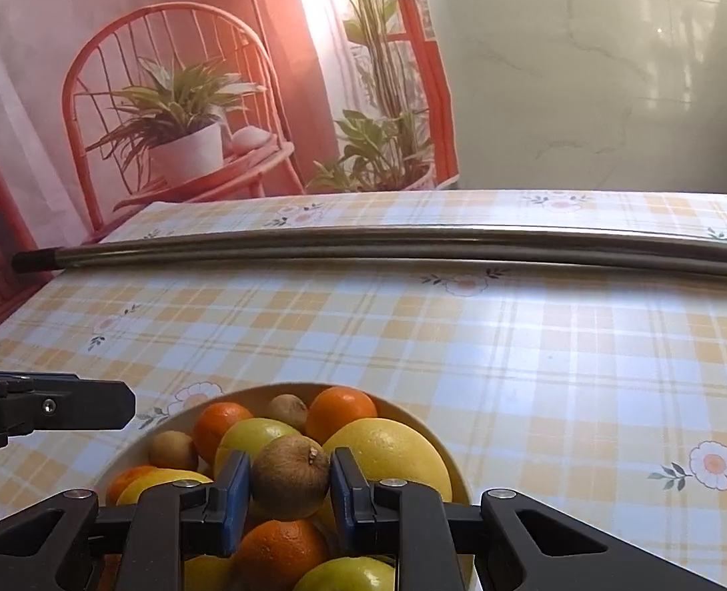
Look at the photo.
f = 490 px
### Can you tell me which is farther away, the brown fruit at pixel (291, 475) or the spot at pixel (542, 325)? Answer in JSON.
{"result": "spot at pixel (542, 325)"}

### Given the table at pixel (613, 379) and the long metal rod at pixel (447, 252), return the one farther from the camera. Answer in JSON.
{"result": "long metal rod"}

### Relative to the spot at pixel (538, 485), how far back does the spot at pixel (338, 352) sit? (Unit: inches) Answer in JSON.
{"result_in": 4.4}

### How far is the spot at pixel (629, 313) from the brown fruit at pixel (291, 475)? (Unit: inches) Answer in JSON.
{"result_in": 10.7}

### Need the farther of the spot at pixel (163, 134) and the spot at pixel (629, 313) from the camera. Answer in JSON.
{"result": "spot at pixel (163, 134)"}

